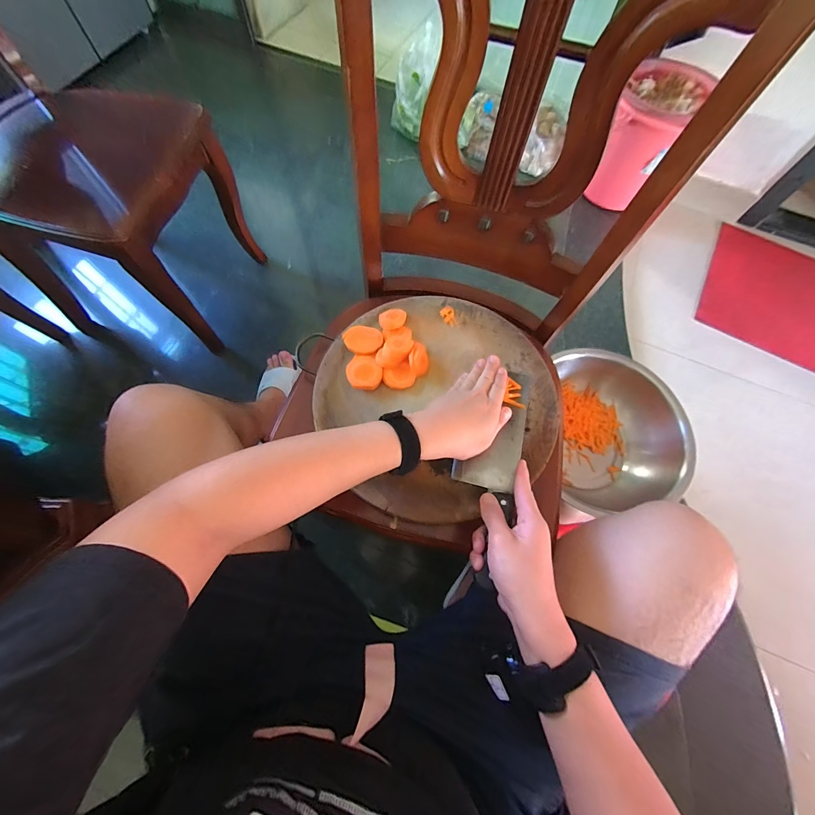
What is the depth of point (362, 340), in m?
0.504
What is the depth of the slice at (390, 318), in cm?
53.1
